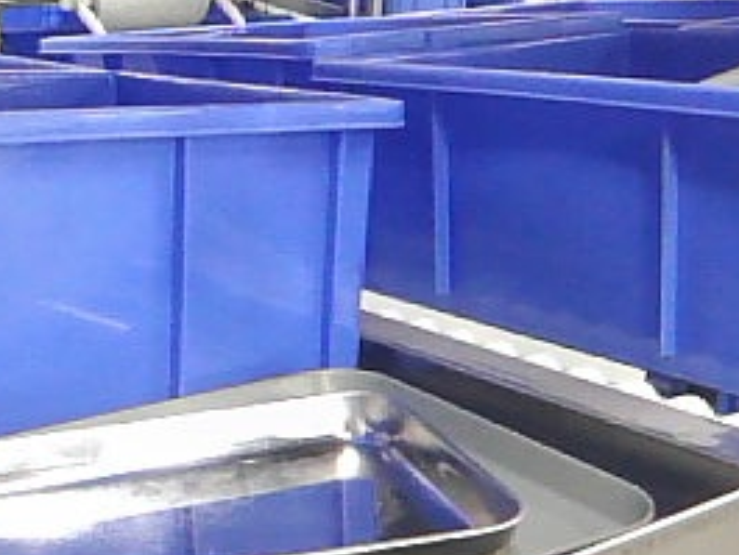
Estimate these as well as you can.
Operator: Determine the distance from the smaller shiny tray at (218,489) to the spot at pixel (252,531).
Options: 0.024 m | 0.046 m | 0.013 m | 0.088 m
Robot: 0.046 m
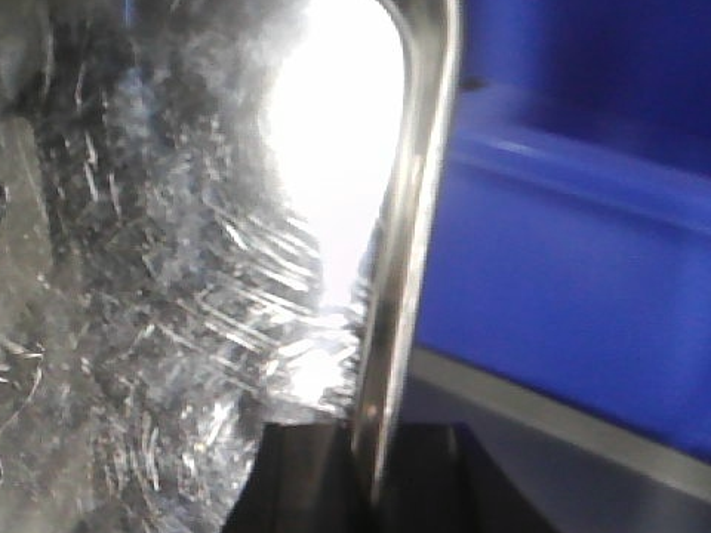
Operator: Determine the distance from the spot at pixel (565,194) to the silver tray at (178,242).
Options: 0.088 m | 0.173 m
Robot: 0.173 m
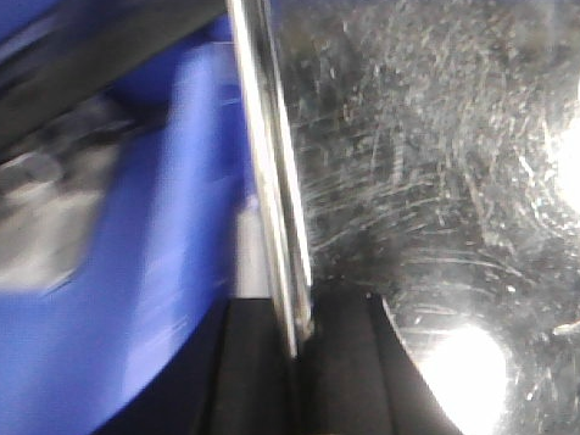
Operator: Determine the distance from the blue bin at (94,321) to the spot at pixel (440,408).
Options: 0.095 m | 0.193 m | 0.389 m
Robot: 0.389 m
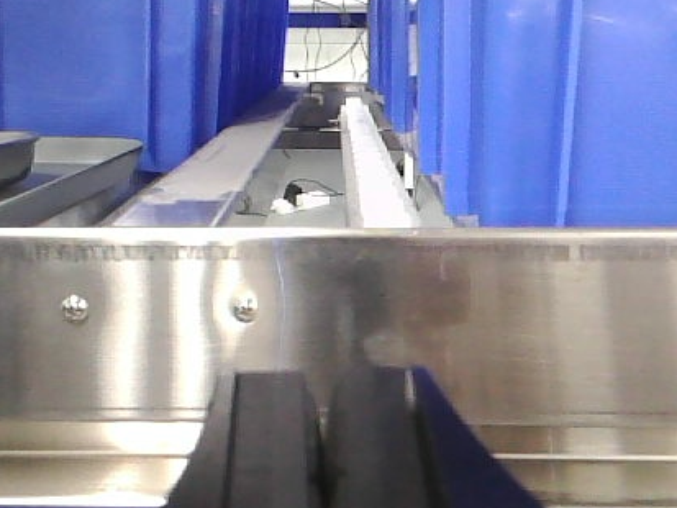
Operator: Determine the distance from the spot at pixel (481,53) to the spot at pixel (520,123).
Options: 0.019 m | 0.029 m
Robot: 0.029 m
